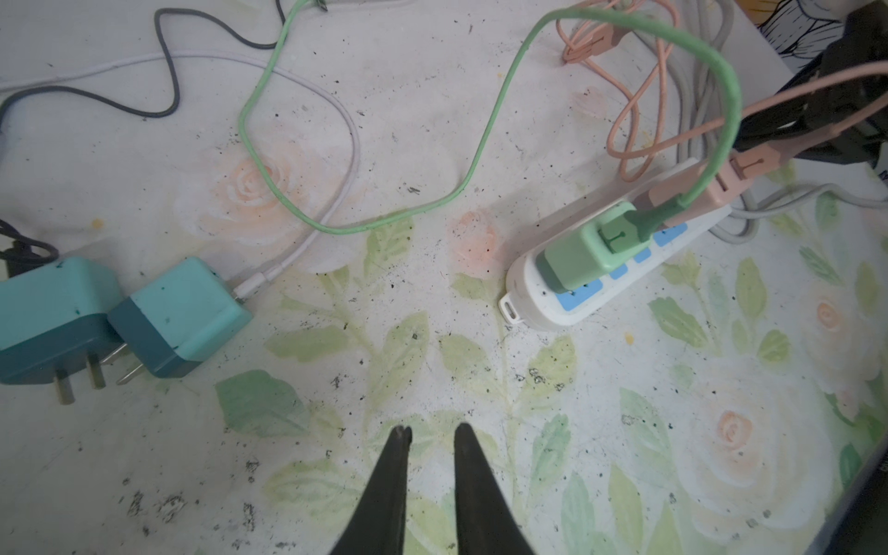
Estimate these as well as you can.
Decreasing the gripper's distance from the green plug seen at [584, 250] requires a lateral move to the right.
Taking the green plug seen at [584, 250] as reference, the smaller teal plug seen at [181, 317] appears on the left side in the photo.
For the smaller teal plug seen at [181, 317] to get to the white power strip, it must be dragged across the image to the right.
